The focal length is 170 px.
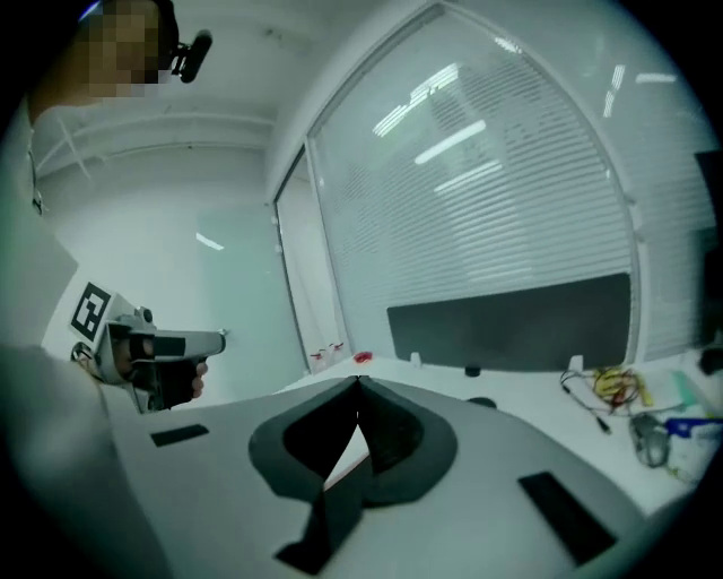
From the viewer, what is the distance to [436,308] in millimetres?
538

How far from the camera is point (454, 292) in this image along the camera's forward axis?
0.527 meters

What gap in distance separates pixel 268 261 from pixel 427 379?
169.6 centimetres

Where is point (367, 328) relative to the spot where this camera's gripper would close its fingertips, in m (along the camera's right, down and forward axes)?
(0.040, 0.135, 0.768)

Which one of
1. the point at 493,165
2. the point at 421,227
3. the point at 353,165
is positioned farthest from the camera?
the point at 353,165

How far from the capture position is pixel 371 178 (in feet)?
2.261

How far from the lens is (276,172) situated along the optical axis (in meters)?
1.428

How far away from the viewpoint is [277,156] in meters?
1.381

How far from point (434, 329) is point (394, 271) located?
279 mm

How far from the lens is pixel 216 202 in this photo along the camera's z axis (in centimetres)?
139.9

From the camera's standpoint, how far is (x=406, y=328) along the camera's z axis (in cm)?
64.5

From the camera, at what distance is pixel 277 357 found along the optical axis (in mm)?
1553

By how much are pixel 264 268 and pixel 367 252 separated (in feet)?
4.157

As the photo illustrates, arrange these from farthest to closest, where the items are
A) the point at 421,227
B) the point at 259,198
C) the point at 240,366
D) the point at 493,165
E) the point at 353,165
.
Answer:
the point at 259,198 → the point at 240,366 → the point at 353,165 → the point at 421,227 → the point at 493,165

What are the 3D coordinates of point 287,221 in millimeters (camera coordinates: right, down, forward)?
(-800, -773, 1690)

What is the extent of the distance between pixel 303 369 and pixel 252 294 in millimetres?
921

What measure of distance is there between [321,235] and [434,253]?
27.26 inches

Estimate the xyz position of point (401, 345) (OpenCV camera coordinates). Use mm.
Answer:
(166, 218, 675)

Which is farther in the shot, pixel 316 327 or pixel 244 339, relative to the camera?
pixel 316 327

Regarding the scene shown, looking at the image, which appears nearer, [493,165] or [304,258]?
[493,165]

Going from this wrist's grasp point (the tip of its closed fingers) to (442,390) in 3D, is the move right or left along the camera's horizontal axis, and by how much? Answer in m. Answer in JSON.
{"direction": "right", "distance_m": 0.246}

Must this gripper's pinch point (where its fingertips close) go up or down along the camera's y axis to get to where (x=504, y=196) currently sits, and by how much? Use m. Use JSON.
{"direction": "up", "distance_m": 0.324}

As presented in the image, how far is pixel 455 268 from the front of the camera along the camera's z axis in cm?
51.3

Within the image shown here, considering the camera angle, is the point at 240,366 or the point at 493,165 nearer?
the point at 493,165

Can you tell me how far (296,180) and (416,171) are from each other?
147.0 cm

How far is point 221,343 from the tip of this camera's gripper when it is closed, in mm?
159

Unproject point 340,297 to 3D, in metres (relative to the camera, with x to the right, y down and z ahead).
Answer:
(-0.121, 0.033, 0.994)
